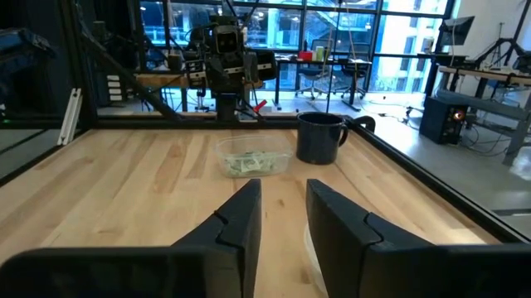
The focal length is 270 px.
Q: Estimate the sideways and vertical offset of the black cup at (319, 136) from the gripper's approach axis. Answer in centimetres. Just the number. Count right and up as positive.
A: [+9.9, -11.1]
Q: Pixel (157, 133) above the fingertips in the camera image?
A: yes
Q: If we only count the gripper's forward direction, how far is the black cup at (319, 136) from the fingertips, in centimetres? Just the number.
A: 41.0
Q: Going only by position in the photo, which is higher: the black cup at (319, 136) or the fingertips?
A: the black cup at (319, 136)
